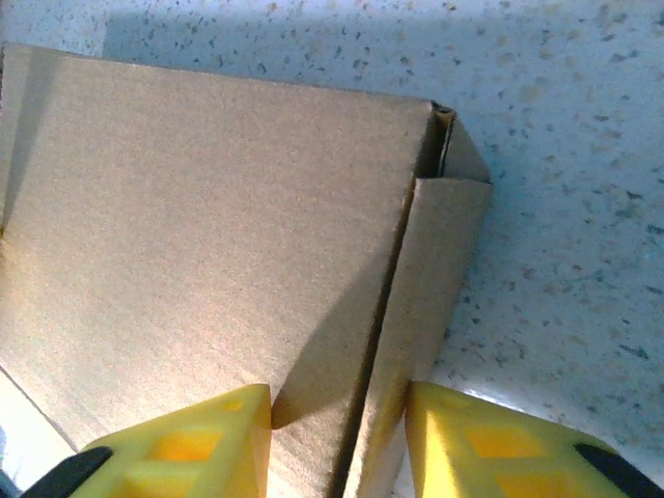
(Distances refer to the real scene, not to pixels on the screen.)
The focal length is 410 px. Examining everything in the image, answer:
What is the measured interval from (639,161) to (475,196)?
1.31 inches

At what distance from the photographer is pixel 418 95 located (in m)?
0.110

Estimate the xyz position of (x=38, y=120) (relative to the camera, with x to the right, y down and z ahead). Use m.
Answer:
(-0.114, -0.051, 0.156)

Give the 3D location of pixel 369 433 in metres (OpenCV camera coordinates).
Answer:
(0.008, 0.040, 0.089)

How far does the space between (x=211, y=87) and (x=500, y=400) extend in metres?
0.111

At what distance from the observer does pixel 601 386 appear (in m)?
0.092

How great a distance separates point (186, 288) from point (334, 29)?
0.089 metres

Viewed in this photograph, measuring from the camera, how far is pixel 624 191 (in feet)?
0.283

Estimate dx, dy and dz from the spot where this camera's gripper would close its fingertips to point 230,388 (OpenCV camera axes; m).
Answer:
(-0.029, 0.002, 0.015)

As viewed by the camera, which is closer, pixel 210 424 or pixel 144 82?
pixel 210 424

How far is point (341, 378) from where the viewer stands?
8.7 cm

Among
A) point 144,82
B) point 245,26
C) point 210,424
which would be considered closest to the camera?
point 210,424

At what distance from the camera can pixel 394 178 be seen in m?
0.078

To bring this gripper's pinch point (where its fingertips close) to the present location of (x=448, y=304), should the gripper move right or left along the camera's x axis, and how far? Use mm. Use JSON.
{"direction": "right", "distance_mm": 28}

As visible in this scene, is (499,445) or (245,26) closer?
(499,445)

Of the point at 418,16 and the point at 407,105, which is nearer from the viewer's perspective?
the point at 407,105

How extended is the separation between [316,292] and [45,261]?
136mm

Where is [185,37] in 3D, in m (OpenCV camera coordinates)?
(-0.059, -0.086, 0.160)

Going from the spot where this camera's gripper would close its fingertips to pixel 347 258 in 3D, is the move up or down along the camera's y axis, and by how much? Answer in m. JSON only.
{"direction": "up", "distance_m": 0.033}

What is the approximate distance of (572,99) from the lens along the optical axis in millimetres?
90

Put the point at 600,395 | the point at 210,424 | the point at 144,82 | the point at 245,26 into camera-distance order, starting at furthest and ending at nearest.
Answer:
1. the point at 245,26
2. the point at 144,82
3. the point at 600,395
4. the point at 210,424

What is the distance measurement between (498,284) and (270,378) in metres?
0.062

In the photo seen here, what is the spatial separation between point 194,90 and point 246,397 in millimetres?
80

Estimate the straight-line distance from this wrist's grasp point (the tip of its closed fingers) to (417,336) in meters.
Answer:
0.024

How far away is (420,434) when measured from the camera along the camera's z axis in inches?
3.20

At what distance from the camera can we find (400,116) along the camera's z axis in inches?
2.99

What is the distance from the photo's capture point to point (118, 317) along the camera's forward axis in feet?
0.448
